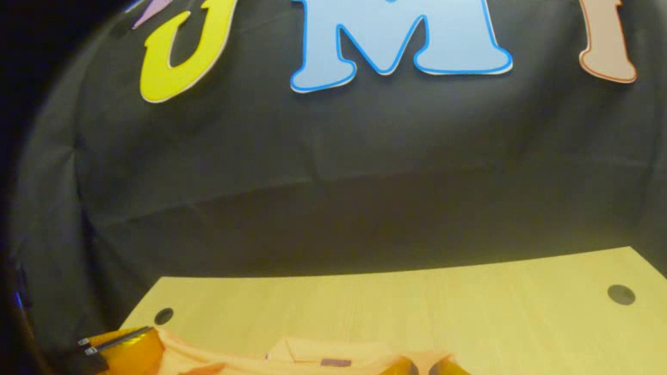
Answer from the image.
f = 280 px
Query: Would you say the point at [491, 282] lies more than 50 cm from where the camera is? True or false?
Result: False
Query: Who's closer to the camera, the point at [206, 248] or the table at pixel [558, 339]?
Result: Pretty sure it's the table at pixel [558, 339].
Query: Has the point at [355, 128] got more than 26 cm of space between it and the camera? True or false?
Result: True
